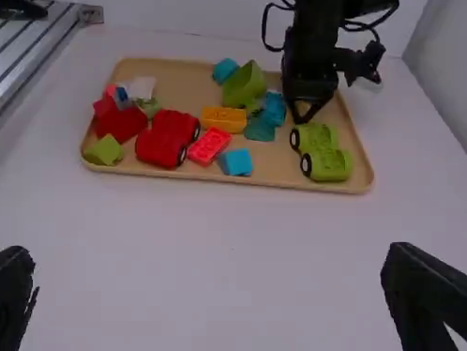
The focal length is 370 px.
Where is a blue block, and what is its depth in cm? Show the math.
Pixel: (234, 162)
Opposite edges: (221, 167), (250, 161)
Size in pixels = sqrt((250 - 221)^2 + (167 - 161)^2) = 30 px
Actual size ≈ 3.7 cm
Distance from the camera = focal length * actual size / size in pixels = 370 * 3.7 / 30 = 45.6 cm
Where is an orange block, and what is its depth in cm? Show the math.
Pixel: (230, 120)
Opposite edges: (201, 117), (246, 122)
Size in pixels = sqrt((246 - 201)^2 + (122 - 117)^2) = 45 px
Actual size ≈ 6.4 cm
Distance from the camera = focal length * actual size / size in pixels = 370 * 6.4 / 45 = 52.6 cm
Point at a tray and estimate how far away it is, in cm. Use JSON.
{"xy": [276, 162], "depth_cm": 48.5}
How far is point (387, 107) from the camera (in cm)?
61.5
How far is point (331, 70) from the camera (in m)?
0.48
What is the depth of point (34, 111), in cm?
52.6
